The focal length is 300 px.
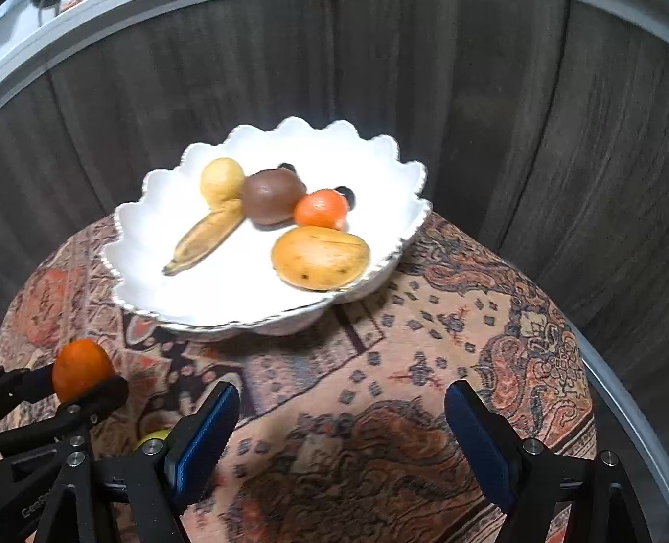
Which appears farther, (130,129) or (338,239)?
(130,129)

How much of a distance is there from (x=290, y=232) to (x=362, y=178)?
117mm

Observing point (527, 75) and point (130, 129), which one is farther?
point (130, 129)

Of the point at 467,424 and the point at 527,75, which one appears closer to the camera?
the point at 467,424

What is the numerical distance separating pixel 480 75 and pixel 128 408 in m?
0.436

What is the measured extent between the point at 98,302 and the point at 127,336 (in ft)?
0.242

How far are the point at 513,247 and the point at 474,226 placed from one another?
0.057 metres

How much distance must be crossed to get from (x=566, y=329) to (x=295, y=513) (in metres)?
0.257

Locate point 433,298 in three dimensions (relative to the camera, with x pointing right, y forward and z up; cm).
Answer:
(8.0, 23.4, -2.1)

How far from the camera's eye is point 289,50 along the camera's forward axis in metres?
0.397

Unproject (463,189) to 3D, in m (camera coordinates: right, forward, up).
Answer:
(0.155, 0.334, 0.102)

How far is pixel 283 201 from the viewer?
26.6 centimetres

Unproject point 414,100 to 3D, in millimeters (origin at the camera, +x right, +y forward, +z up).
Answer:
(99, 331, 220)

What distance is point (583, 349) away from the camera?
0.245m

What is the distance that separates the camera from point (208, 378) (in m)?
0.196

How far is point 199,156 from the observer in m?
0.314

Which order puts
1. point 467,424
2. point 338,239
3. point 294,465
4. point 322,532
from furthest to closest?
1. point 338,239
2. point 294,465
3. point 322,532
4. point 467,424

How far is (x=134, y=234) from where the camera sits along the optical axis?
242mm

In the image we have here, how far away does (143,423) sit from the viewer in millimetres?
170

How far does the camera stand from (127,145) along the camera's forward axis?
35.9 cm

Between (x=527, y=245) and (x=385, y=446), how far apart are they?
0.260m

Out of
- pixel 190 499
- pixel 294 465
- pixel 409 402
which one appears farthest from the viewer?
pixel 409 402

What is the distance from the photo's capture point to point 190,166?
1.013ft
